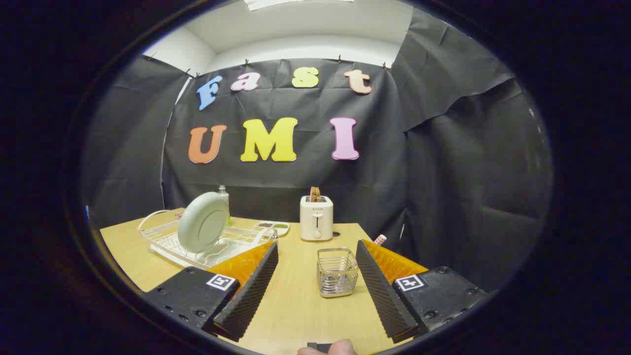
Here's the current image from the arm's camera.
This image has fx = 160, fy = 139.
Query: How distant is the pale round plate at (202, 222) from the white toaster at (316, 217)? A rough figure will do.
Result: About 38 cm
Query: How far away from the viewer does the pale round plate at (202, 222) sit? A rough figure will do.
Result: About 27 cm
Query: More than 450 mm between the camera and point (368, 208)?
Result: Yes
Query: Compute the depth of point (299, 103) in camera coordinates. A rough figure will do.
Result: About 94 cm
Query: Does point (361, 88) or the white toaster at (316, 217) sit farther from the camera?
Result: Point (361, 88)
